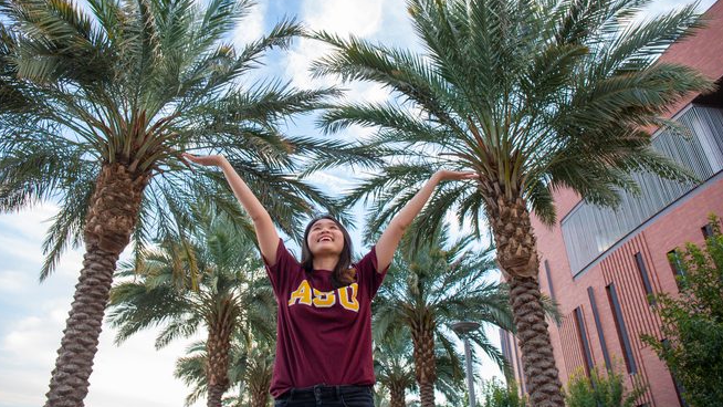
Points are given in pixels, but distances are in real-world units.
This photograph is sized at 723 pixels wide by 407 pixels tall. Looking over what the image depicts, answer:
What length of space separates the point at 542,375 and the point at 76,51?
28.4ft

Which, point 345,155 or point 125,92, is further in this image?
point 345,155

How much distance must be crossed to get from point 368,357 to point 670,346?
1603cm

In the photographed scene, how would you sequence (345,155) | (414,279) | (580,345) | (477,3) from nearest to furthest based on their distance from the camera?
(477,3) → (345,155) → (414,279) → (580,345)

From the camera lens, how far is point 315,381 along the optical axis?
211cm

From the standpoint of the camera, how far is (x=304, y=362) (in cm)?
216

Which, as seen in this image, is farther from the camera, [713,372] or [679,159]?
[679,159]

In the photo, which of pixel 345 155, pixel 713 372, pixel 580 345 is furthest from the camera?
pixel 580 345

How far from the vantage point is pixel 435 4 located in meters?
9.50

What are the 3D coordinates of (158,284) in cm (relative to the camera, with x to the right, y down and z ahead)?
(-595, 238, 1547)

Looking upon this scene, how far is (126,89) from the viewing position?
344 inches

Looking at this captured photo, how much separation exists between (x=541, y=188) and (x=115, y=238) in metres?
9.25

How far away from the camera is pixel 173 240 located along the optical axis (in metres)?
11.8

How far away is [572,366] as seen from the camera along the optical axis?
1205 inches

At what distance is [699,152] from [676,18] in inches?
563

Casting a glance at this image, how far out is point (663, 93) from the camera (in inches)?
341

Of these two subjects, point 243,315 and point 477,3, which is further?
point 243,315

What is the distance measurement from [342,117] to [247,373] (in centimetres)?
1804

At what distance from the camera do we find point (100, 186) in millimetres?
8618

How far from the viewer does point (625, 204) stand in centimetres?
2537

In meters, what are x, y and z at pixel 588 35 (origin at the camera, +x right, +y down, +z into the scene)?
(3.93, -2.90, 9.36)

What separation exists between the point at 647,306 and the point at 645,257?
213 centimetres

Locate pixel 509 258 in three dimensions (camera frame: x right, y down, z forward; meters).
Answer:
(2.46, 0.91, 8.93)
